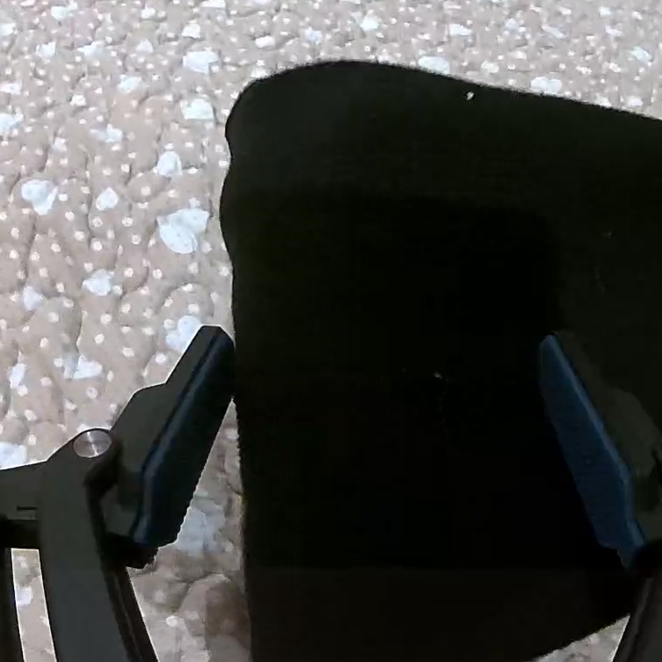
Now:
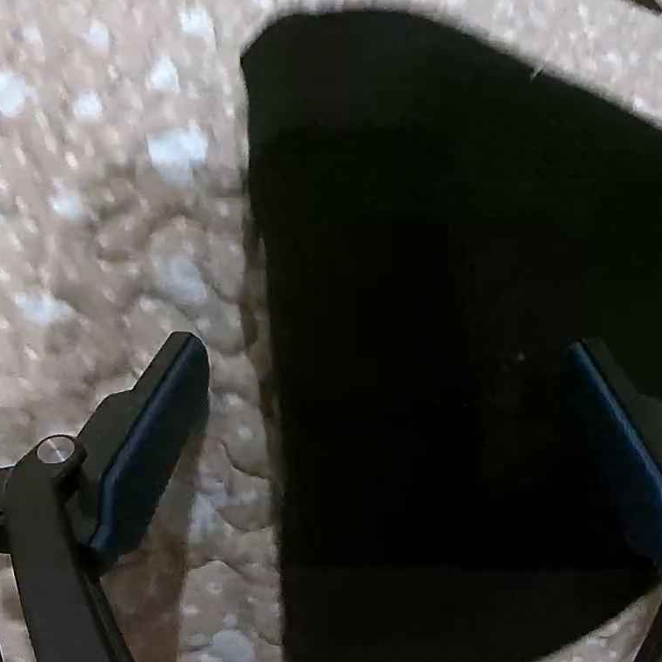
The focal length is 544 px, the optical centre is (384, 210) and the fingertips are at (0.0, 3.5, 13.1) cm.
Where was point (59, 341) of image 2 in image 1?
[90, 393]
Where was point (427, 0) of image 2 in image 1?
[429, 38]
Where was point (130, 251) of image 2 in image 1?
[147, 316]
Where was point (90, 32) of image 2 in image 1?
[106, 134]
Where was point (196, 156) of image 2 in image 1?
[198, 228]
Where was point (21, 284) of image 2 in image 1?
[60, 350]
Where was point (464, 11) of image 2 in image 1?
[468, 42]
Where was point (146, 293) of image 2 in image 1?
[159, 349]
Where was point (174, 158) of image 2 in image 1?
[179, 233]
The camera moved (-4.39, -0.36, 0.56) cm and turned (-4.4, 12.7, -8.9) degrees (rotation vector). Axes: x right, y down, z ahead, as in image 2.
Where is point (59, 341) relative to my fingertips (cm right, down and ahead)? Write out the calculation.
Same point in image 1: (90, 393)
Lens distortion: too large to triangulate
Depth ≈ 11.2 cm
Right of the camera ≈ -7.9 cm
Down from the camera ≈ 3.2 cm
From the fingertips = (right, down, depth) − fingertips = (-7.9, 3.2, 11.2) − (0.0, 3.5, 13.1) = (-7.9, -0.3, -1.9) cm
Between the fingers? no
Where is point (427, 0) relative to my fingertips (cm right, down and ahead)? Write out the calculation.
Same point in image 1: (429, 38)
Lens distortion: small
Without the rotation = (429, 38) rotated by (4.4, -12.7, 8.9) degrees = (338, -9)
Parallax in x = 338 − 427 = -89 px
Pixels from centre = 338 − 384 = -46 px
Depth = (focal length × move right − pixels from centre × move ahead) ÷ parallax = (544 × (-4.39) − (-46) × 0.56) ÷ (-89) = (-2388.16 − (-25.76)) ÷ (-89) = -2362.4 ÷ (-89) = 26.5 cm
Right of the camera ≈ 2.2 cm
Down from the camera ≈ -10.8 cm
From the fingertips = (right, down, depth) − fingertips = (2.2, -10.8, 26.5) − (0.0, 3.5, 13.1) = (2.2, -14.3, 13.4) cm
Between the fingers? no
